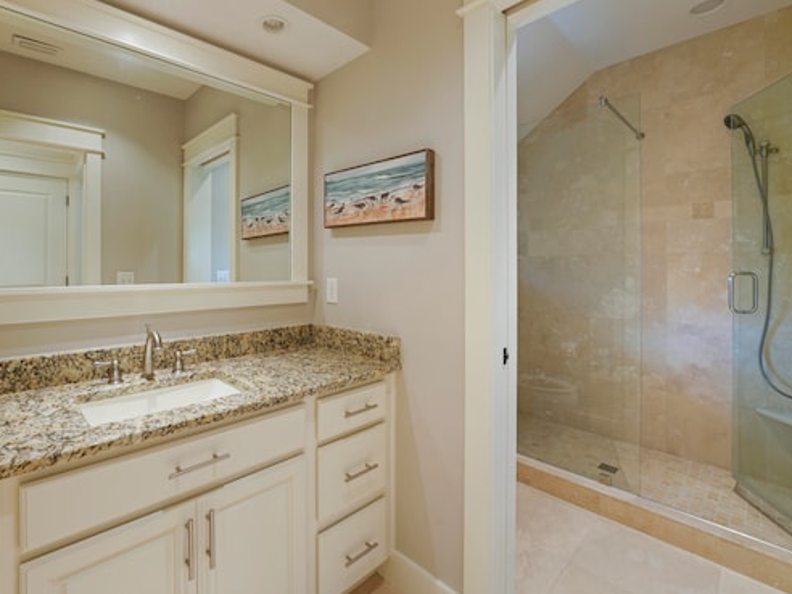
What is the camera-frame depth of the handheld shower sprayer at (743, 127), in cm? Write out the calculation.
Opposite edges: (724, 117), (757, 149)
Actual span parallel to the image plane ≈ 25.3 cm
Apparent span = √((757 - 724)² + (149 - 117)²) = 46 px
Focal length ≈ 410 px
Depth = focal length · actual span / apparent span = 410 · 25.3 / 46 = 225.5 cm
